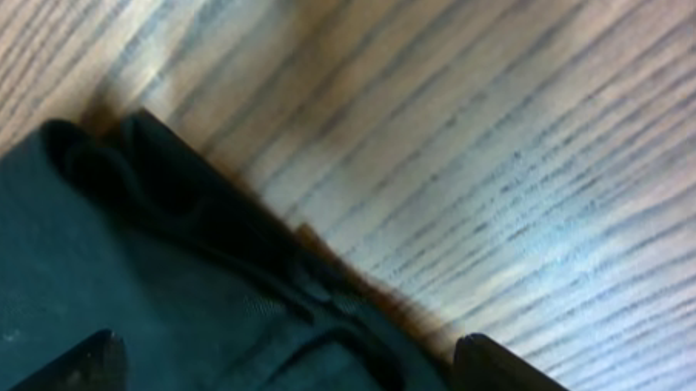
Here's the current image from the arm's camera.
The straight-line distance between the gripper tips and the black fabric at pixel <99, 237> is 3 inches.
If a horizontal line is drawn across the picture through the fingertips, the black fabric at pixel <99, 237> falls above it.
